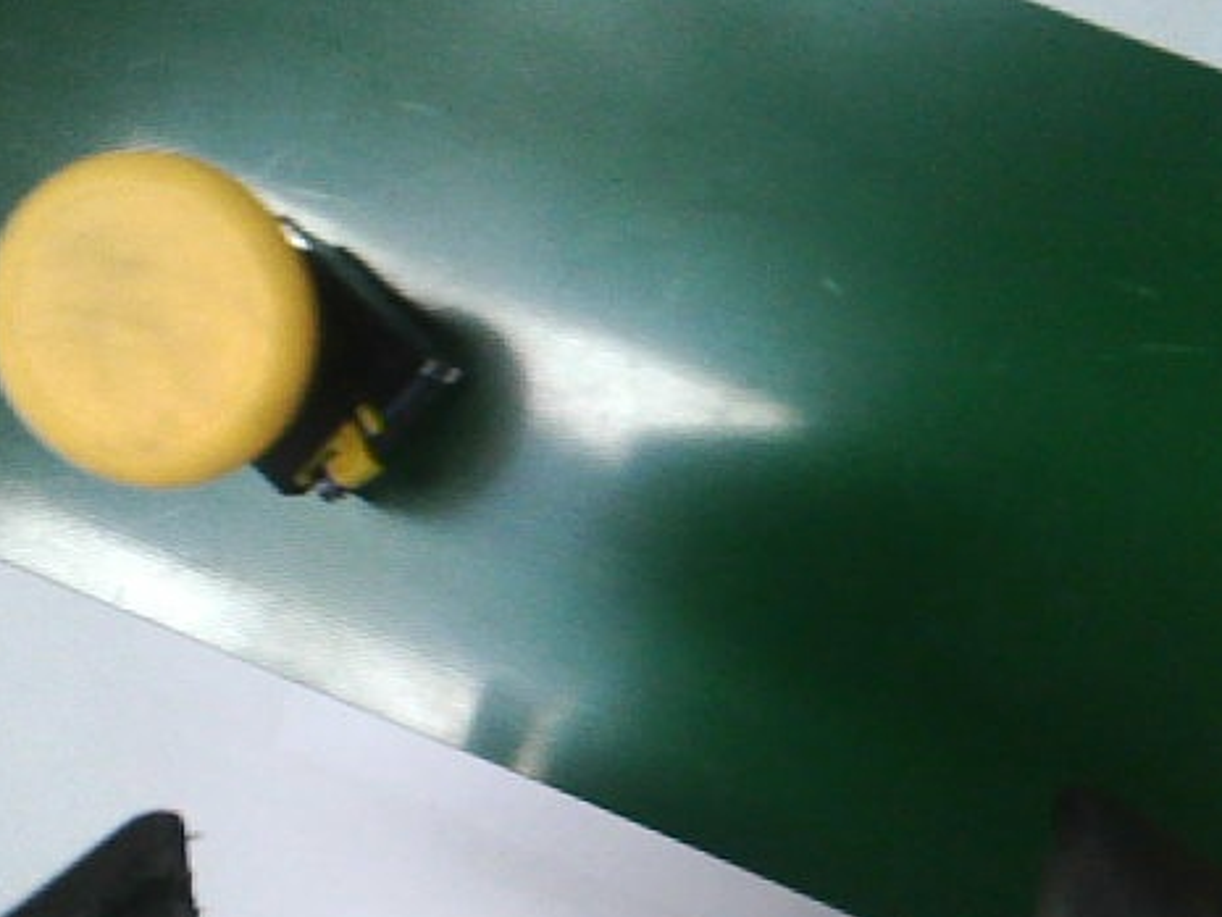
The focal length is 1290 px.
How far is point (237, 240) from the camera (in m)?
0.151
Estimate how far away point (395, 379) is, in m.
0.188
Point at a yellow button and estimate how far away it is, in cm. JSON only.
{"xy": [151, 300], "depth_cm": 15.2}
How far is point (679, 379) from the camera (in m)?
0.217
